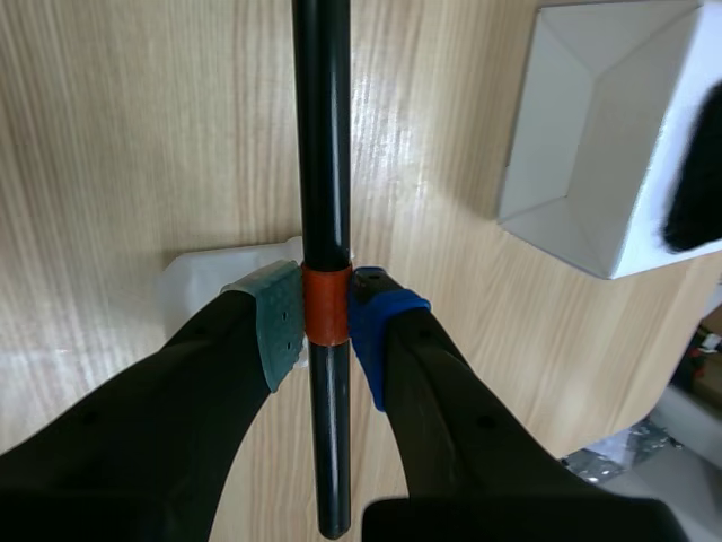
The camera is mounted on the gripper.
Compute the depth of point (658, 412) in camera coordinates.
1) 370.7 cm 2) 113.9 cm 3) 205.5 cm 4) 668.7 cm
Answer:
3)
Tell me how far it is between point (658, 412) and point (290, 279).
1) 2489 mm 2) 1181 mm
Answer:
1)
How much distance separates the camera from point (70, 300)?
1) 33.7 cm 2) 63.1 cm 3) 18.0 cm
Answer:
3)
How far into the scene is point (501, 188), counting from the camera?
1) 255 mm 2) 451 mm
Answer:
1)
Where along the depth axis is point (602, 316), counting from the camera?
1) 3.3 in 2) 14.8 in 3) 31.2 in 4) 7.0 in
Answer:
2)
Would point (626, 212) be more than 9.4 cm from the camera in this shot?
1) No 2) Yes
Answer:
2)
